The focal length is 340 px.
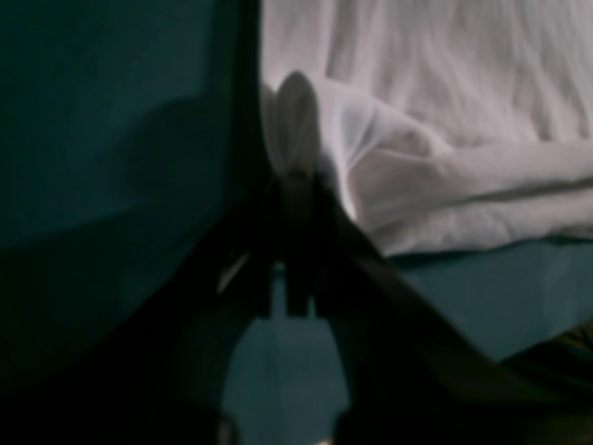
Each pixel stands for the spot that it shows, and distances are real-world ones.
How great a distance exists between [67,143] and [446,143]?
15.9cm

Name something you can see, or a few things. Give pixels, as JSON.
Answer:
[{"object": "T-shirt", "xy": [479, 186]}]

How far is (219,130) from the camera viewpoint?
114 millimetres

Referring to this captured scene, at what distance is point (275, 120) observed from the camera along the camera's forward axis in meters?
0.118

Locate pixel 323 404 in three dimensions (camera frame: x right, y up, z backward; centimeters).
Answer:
(1.3, -8.5, -15.6)

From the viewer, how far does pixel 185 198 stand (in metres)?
0.110

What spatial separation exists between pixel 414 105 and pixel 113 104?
125 millimetres

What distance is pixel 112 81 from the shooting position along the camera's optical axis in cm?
9.5

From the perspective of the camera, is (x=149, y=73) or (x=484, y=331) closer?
(x=149, y=73)

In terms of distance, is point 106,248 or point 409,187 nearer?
point 106,248

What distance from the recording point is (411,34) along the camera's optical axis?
15.4 centimetres

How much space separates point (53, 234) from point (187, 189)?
0.129 feet

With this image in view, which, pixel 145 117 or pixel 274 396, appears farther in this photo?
pixel 274 396

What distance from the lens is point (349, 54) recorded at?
5.31 inches

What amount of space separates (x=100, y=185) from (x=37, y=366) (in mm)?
56

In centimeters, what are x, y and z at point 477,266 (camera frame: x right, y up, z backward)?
(11.2, -2.7, -20.8)

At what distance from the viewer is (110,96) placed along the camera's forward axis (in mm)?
95

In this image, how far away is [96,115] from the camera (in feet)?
0.309
